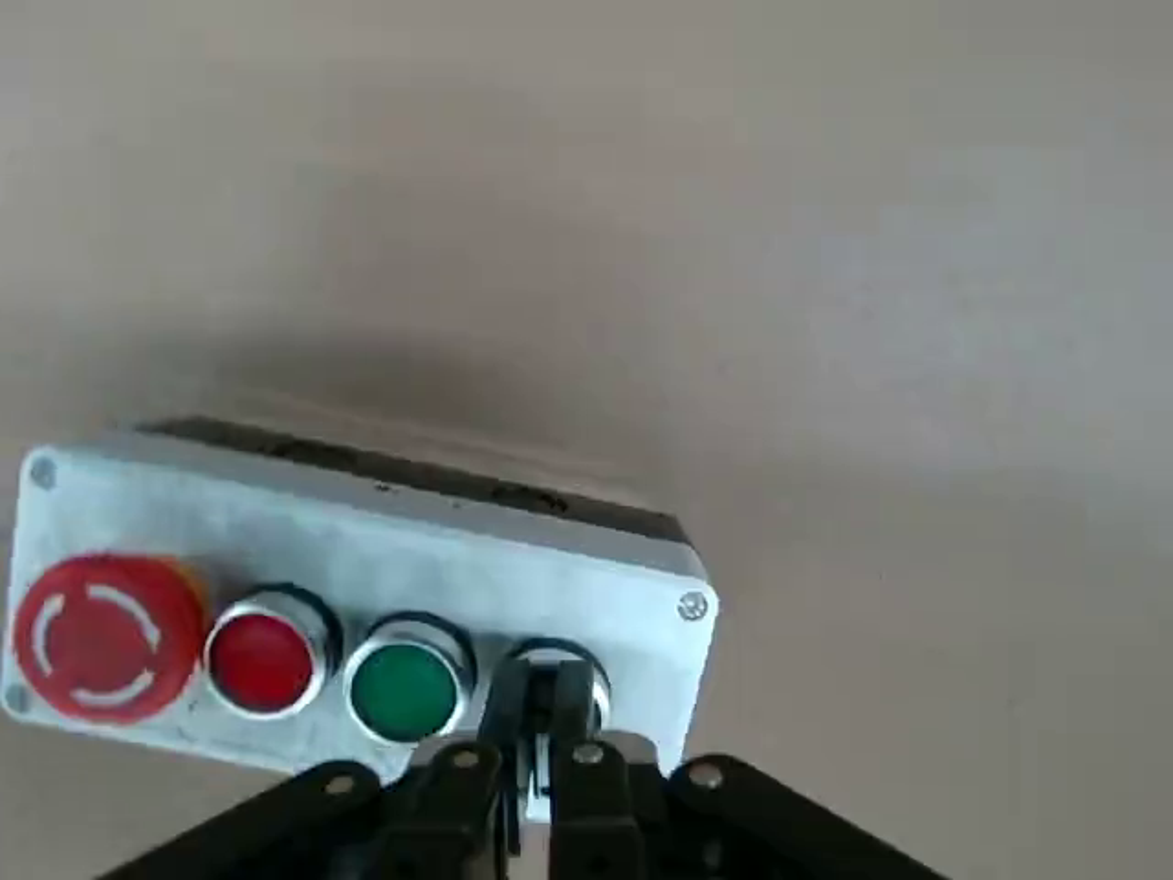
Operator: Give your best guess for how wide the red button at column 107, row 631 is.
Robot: 39 mm
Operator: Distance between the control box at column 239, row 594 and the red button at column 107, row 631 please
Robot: 27 mm
